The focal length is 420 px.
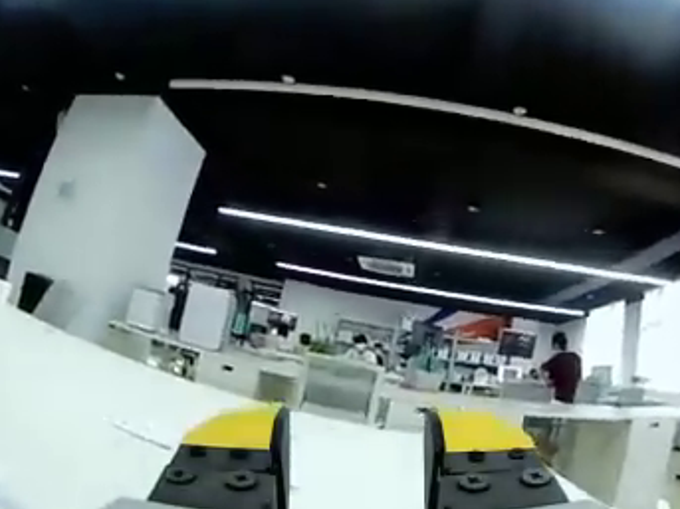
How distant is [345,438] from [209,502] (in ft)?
2.780

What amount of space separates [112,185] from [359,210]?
2.761 meters

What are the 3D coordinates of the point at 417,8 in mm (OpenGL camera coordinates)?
(435, 1405, -2070)

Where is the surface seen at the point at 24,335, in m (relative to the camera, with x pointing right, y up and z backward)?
(-0.846, -0.231, -0.874)

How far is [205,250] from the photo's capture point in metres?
5.113

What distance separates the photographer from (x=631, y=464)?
2009 millimetres

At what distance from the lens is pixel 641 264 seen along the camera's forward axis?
4.411 meters

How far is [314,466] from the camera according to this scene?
1.897ft

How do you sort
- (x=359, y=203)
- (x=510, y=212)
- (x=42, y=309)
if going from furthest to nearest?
(x=359, y=203)
(x=510, y=212)
(x=42, y=309)

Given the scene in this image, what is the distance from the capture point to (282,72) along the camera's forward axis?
112.95 inches

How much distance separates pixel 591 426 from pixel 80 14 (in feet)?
16.406

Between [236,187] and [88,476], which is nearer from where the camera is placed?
[88,476]

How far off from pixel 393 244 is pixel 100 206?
10.651 ft

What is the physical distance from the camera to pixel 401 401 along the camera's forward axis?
2339 millimetres

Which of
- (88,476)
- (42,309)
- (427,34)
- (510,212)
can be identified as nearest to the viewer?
(88,476)

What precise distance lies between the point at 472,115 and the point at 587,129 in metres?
0.903

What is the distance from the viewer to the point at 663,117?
7.256ft

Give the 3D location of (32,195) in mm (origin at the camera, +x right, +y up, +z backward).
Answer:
(-2932, 513, -3165)

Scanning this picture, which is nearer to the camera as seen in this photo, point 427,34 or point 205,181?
point 427,34

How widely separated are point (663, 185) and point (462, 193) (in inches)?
78.66

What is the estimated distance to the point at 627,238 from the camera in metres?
3.965

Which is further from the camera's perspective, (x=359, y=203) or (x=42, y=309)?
(x=359, y=203)

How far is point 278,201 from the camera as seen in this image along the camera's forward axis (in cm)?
504.1
